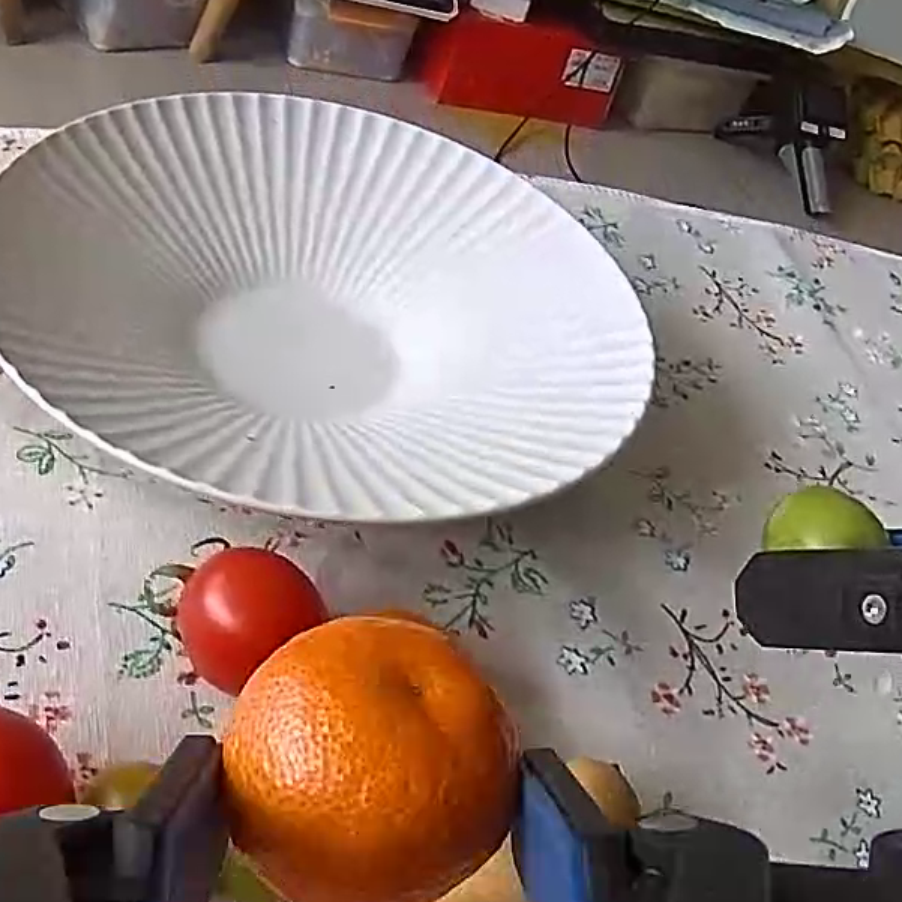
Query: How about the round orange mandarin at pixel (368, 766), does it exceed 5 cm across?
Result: No.
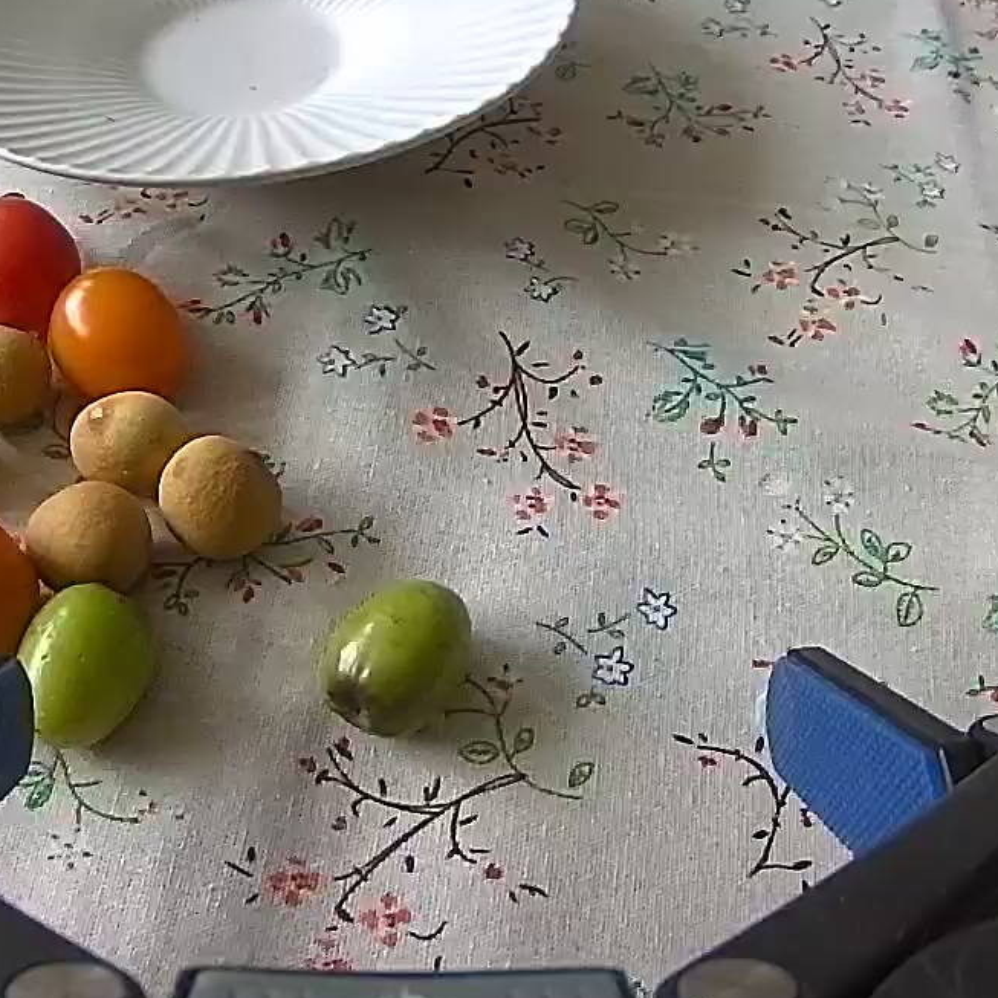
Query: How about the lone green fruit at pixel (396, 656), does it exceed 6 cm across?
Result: No.
